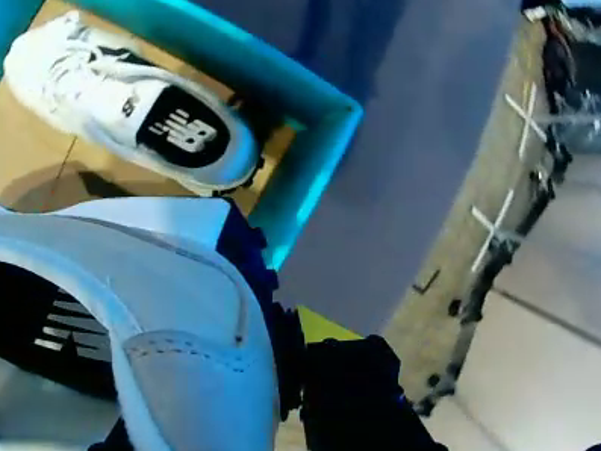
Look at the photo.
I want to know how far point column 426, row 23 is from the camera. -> 34 centimetres
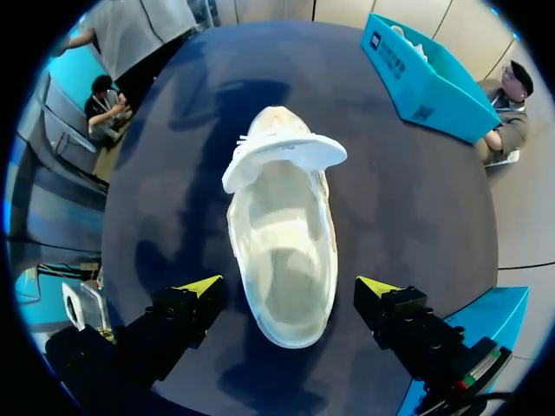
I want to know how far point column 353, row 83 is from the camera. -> 31 centimetres
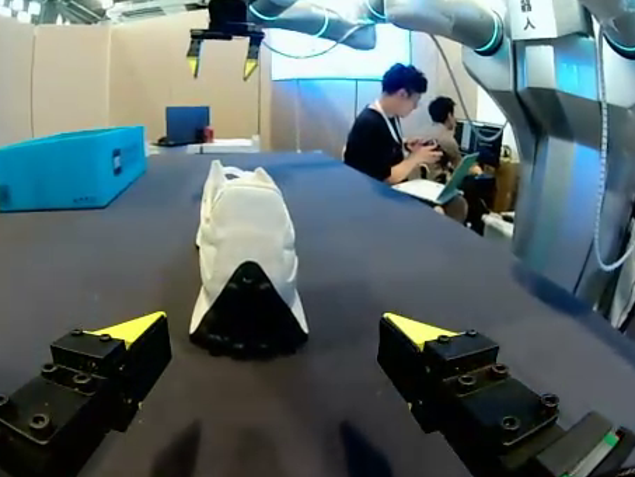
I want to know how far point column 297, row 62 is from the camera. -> 189 centimetres
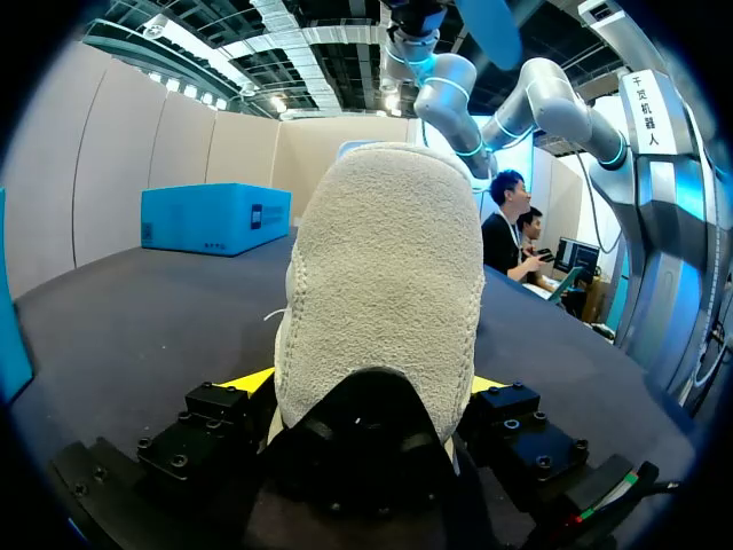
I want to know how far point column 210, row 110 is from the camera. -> 158 centimetres
